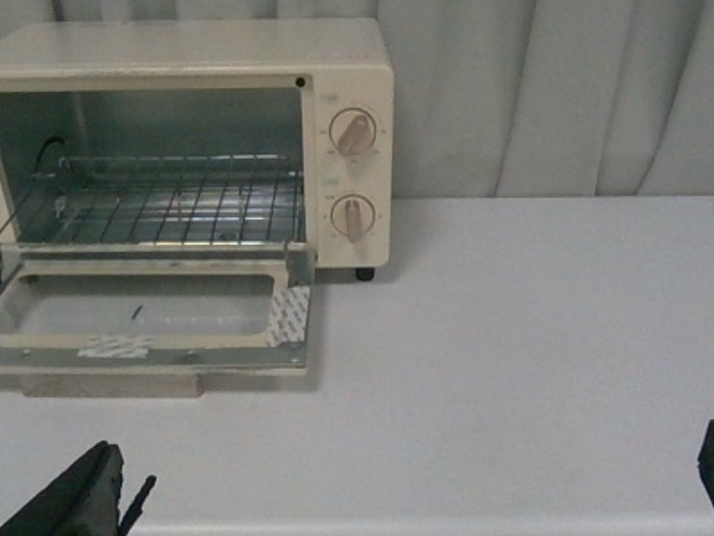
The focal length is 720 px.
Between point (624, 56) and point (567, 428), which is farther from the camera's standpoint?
point (624, 56)

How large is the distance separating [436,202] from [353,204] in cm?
26.4

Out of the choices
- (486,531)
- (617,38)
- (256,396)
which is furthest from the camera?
(617,38)

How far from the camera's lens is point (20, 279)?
1.963 feet

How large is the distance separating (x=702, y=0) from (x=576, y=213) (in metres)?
0.244

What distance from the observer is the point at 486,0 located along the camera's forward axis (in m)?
0.706

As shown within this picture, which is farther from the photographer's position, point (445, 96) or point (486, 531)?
point (445, 96)

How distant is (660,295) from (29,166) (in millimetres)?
597

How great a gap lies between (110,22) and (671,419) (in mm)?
605

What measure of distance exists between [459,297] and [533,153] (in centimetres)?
20.2

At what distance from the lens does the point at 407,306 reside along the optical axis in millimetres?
645

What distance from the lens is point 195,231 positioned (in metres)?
0.657

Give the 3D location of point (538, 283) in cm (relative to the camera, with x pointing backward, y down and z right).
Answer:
(-69.3, 1.5, 17.3)

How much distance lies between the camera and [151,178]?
751 mm

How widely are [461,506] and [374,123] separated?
29.6 cm

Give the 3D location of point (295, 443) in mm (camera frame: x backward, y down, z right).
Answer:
(-481, 119, -42)

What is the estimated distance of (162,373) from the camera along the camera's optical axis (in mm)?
501

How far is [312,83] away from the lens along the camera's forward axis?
1.814 ft

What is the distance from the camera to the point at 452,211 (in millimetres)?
825

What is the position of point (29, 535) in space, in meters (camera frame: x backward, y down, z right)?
(-0.077, 0.030, -0.036)

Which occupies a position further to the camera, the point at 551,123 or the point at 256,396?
the point at 551,123

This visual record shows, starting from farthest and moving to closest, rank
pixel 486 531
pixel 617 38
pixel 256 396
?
pixel 617 38 → pixel 256 396 → pixel 486 531

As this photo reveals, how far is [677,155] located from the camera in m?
0.783
